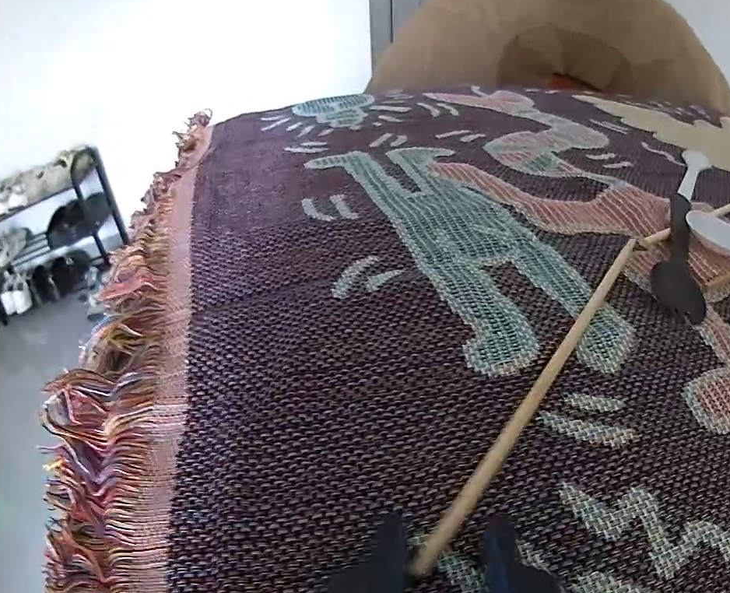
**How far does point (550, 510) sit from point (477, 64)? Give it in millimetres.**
Roughly 681 mm.

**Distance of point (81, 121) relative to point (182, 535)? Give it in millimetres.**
Roughly 1816 mm.

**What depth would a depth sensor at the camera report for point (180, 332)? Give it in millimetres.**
Roughly 191 mm from the viewpoint.

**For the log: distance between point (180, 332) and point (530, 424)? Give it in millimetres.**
approx 141 mm

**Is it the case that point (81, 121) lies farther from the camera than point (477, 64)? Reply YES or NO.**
YES

